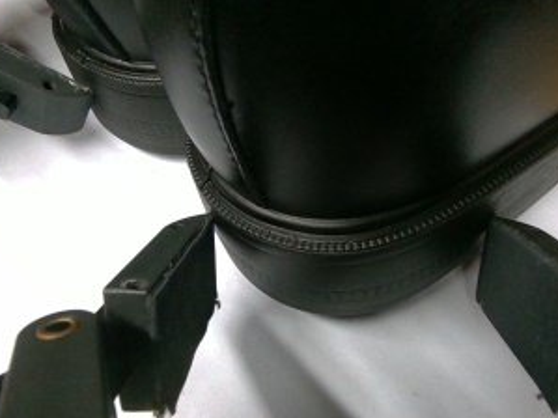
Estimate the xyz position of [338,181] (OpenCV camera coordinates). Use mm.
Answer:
(10, -5, 69)

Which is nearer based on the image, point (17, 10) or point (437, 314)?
point (437, 314)

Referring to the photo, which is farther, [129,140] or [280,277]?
[129,140]

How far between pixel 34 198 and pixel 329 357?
0.397ft

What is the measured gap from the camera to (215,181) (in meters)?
0.085

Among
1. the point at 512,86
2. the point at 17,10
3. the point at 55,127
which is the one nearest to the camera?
the point at 512,86

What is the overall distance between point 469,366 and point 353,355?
3.0 centimetres

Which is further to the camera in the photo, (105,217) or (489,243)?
(105,217)

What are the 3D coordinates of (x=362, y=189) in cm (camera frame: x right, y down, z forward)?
(1.4, -0.3, 6.6)

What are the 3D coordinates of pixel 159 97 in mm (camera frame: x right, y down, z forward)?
(-38, -36, 133)

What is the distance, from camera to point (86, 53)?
0.437 ft

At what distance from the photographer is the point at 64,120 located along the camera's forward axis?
0.133 meters

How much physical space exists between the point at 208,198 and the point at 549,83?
0.217 feet

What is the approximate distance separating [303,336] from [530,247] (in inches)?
2.50

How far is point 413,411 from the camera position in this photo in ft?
0.322

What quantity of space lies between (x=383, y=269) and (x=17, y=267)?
0.124 metres

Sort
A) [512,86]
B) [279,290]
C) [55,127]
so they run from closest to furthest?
[512,86] < [279,290] < [55,127]

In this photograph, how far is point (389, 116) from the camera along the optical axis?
64mm

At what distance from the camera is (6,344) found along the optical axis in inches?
4.98

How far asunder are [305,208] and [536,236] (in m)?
0.046

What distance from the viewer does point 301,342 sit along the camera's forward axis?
112 mm

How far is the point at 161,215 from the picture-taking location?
14.1cm

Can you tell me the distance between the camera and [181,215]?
5.49 inches
